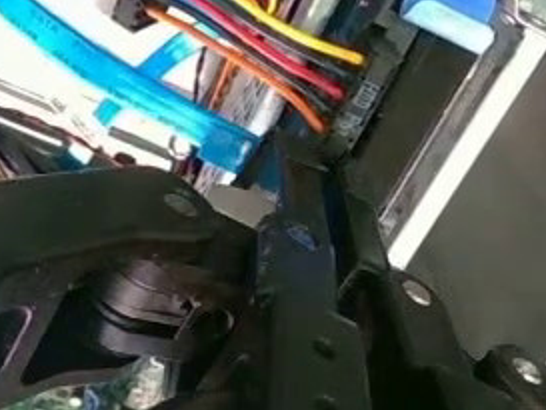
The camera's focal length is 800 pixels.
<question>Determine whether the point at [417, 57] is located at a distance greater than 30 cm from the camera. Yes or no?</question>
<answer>No</answer>
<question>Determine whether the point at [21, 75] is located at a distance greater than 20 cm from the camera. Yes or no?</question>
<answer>Yes</answer>
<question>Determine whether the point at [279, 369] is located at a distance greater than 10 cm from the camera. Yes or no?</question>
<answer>No</answer>
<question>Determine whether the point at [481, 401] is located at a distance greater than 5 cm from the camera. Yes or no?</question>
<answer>Yes</answer>
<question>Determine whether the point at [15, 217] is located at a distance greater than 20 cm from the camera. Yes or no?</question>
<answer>No</answer>
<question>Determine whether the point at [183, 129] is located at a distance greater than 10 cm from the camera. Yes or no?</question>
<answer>Yes</answer>
